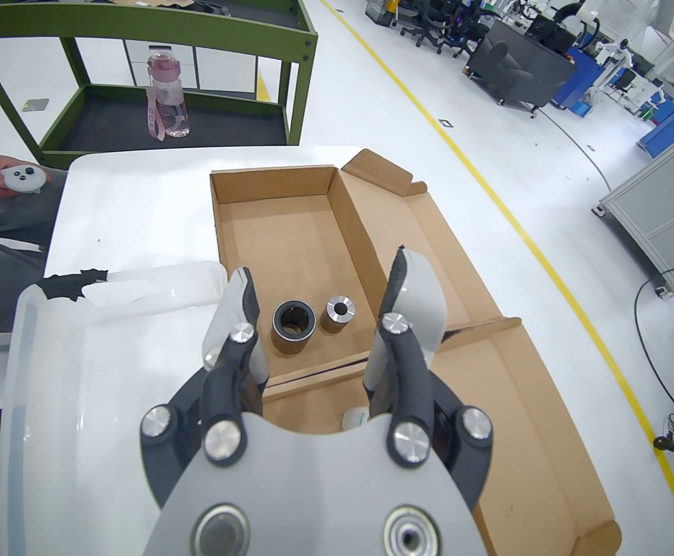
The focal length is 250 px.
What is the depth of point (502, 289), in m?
1.314
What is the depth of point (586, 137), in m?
3.215
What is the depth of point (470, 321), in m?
0.446
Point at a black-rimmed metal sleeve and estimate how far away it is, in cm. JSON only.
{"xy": [294, 326], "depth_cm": 33.6}
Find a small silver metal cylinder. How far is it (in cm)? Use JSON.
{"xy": [338, 313], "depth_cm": 35.1}
